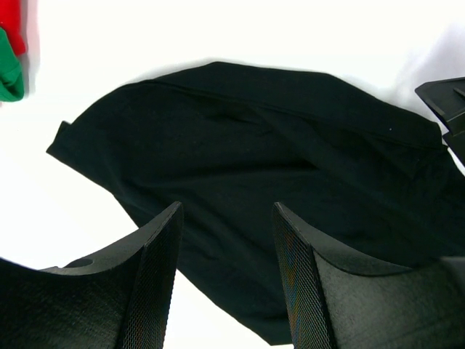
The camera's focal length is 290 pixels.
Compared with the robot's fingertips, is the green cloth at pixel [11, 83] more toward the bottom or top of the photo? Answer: top
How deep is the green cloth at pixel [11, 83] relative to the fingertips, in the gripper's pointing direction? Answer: 16.2 centimeters
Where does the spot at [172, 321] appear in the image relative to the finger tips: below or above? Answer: below
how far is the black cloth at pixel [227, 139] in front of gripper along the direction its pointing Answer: 15.2 centimeters
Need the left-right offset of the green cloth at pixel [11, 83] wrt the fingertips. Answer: 20.8 centimeters to the left
